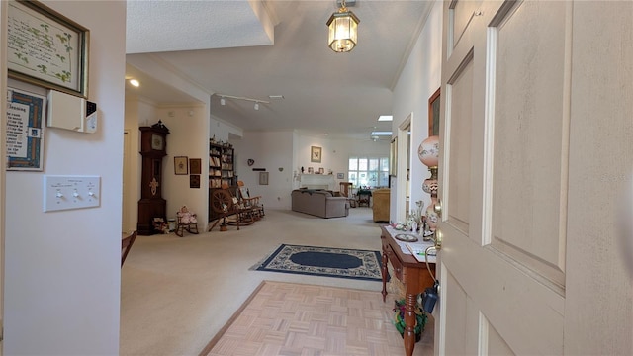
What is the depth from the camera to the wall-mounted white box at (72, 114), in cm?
91.1
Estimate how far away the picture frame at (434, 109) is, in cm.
205.0
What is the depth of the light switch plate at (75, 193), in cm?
92.5
